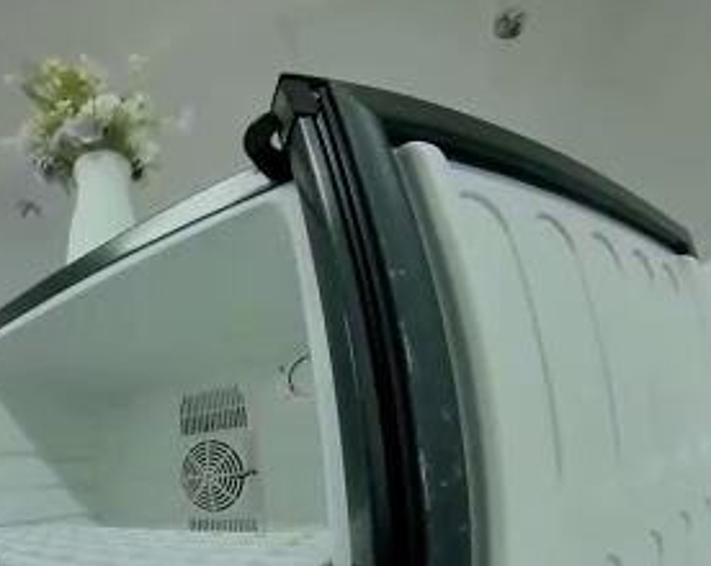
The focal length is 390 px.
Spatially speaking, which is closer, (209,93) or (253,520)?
(253,520)

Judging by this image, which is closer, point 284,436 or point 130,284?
point 130,284

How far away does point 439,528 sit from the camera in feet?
0.367

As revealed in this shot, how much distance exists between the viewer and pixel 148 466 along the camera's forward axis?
371mm

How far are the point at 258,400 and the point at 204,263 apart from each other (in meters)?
0.191

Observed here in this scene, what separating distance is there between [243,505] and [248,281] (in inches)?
9.22

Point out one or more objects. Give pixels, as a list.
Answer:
- door [560,433]

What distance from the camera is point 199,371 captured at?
1.311 feet

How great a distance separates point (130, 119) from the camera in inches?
17.32

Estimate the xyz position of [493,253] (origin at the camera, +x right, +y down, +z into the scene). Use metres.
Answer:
(0.057, -0.013, 0.180)

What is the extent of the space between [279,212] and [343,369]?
107 mm

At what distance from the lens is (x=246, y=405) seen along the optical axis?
38.0 centimetres

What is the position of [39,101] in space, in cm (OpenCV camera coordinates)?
(-36.5, -27.5, 41.3)

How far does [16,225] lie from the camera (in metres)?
2.334

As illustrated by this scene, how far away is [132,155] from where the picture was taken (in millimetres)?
458

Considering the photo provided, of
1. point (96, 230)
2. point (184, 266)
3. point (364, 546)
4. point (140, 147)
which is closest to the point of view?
point (364, 546)

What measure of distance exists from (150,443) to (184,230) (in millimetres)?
299

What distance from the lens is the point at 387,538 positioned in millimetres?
110
